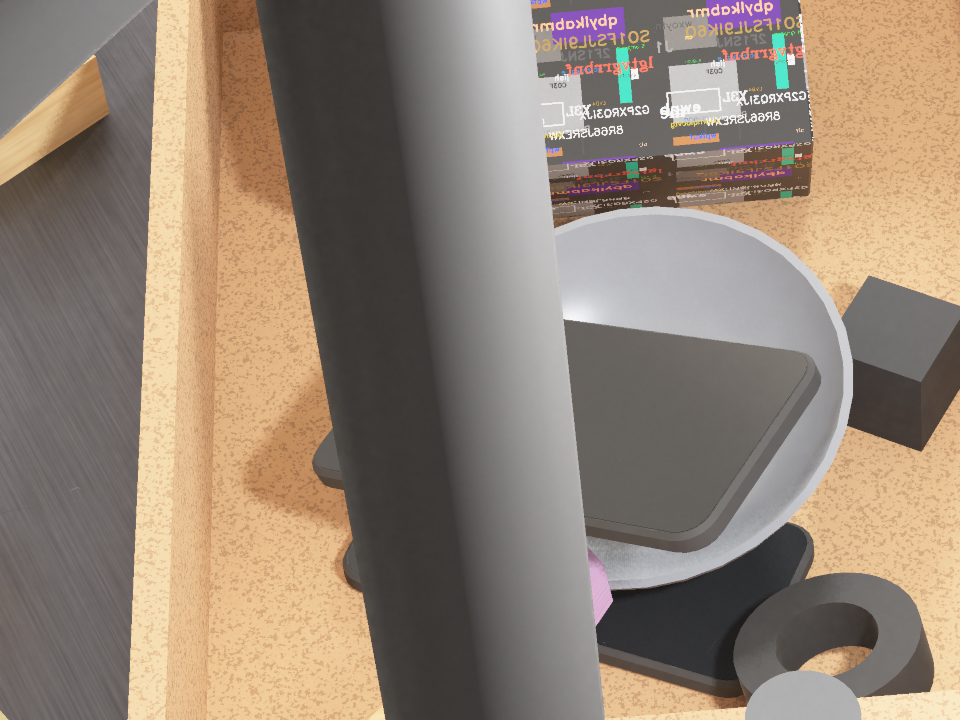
Q1. How far does the cube seen at 901,361 lie from the point of view of this shot? In cm, please. Leave out the unit.
A1. 115.3

Q2. Distance from camera: which is greater, the spot at pixel 491,422 or the spot at pixel 867,592?
A2. spot at pixel 867,592

Q3. how far away is the cube seen at 901,361 from the spot at pixel 346,642
In cm, please. Leave out the unit.
A3. 19.9

Q4. camera to the spot at pixel 733,315 distance pls
In cm, please. Leave out the unit.
A4. 117.3

